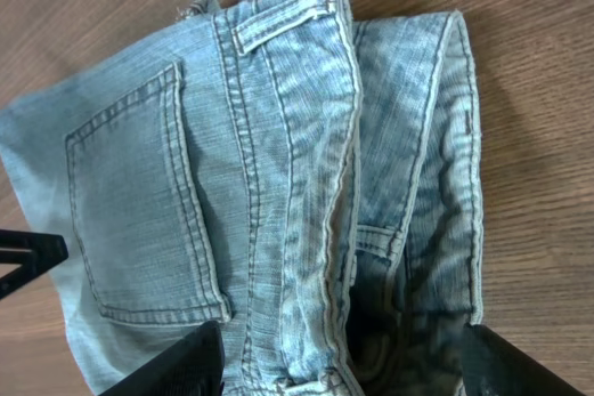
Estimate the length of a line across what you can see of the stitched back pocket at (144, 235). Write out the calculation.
Real size ~ 13.4 cm
Endpoints: (117, 102), (163, 325)
Size in pixels = sqrt((163 - 117)**2 + (325 - 102)**2) = 228 px
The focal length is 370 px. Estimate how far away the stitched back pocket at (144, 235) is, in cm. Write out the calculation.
Depth = focal length * real size / size in pixels = 370 * 13.4 / 228 = 21.7 cm
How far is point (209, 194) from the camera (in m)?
0.193
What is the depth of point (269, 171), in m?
0.171
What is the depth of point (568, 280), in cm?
16.3
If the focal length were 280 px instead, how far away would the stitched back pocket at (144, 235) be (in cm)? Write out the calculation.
Depth = focal length * real size / size in pixels = 280 * 13.4 / 228 = 16.5 cm
